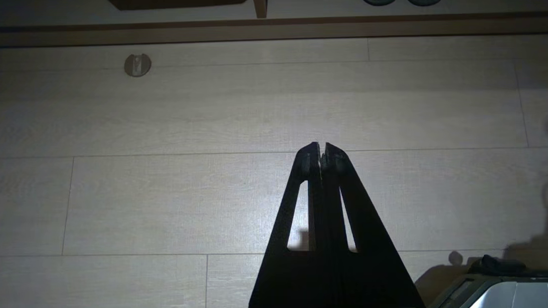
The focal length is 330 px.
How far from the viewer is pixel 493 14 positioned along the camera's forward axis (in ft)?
2.034

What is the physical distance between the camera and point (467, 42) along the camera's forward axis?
2.252ft

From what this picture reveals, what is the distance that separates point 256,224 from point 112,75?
0.457 meters

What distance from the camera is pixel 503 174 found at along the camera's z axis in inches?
24.17

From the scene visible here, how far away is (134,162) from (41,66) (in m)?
0.319

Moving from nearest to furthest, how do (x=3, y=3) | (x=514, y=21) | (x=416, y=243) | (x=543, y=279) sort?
(x=543, y=279), (x=416, y=243), (x=514, y=21), (x=3, y=3)

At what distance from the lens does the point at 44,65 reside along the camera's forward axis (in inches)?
29.68

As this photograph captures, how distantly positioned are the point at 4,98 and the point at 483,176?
1027mm

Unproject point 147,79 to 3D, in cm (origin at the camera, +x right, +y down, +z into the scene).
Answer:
(-27.3, -16.0, 72.6)

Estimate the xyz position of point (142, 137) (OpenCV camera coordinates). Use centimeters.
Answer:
(-27.3, -3.2, 69.4)

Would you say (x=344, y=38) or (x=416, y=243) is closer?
(x=416, y=243)

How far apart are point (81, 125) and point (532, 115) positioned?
37.29 inches

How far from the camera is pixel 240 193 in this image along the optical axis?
0.647 m

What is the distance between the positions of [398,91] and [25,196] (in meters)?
0.805

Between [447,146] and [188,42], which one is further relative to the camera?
[188,42]

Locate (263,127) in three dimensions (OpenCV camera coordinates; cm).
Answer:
(-1.9, -5.4, 67.8)

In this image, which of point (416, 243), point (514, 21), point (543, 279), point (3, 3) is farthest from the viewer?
point (3, 3)

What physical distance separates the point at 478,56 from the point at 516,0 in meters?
0.116

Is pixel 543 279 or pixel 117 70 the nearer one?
pixel 543 279

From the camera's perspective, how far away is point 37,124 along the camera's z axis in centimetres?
72.3

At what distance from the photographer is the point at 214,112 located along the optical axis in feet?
2.279

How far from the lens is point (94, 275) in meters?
0.631

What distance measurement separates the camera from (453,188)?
2.019ft
